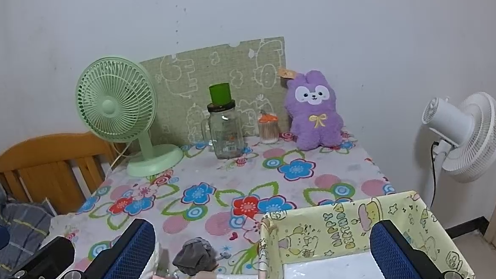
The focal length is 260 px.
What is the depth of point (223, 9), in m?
0.648
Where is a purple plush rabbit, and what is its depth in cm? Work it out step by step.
Location: (309, 101)
Edges: (290, 115), (335, 105)
Size in pixels = √((335 - 290)² + (115 - 105)²) = 46 px
Real size ≈ 12.1 cm
Distance = focal length · real size / size in pixels = 260 · 12.1 / 46 = 68.4 cm
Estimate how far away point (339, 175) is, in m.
0.527
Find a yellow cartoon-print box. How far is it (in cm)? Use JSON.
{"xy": [323, 231], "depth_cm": 29.8}
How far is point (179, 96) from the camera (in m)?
0.748
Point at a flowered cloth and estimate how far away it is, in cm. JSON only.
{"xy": [211, 198], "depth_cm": 51.5}
